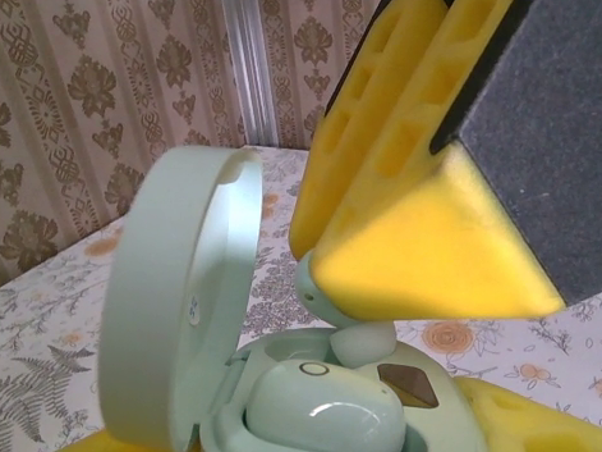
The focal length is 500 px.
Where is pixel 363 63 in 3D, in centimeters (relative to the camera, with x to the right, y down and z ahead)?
(1.4, -3.6, 11.0)

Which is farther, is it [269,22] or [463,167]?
[269,22]

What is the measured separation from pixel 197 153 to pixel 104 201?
0.64 m

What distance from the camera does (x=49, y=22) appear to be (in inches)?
22.17

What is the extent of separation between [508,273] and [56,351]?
0.44 m

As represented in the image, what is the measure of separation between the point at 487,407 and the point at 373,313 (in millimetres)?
25

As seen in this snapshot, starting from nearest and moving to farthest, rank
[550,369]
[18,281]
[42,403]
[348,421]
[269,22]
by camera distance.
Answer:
[348,421] → [550,369] → [42,403] → [18,281] → [269,22]

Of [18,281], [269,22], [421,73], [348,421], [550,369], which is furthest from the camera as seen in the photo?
[269,22]

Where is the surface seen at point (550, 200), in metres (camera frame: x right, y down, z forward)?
(0.036, -0.004, 0.069)

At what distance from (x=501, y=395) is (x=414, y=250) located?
0.03m

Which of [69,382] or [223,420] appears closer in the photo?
[223,420]

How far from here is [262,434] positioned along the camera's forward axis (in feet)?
0.20

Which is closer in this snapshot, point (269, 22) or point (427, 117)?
point (427, 117)

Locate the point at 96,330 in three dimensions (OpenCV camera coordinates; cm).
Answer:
(-18.0, 9.3, 45.1)

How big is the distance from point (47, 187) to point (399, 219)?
1.972 feet

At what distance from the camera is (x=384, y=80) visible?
0.322 feet

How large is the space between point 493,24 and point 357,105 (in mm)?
42

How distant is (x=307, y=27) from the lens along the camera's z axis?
0.77 meters

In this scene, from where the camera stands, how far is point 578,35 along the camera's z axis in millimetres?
62

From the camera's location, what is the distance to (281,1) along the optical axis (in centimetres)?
77.1

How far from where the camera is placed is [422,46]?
0.10m

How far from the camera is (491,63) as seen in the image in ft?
0.21

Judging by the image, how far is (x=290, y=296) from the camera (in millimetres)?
461
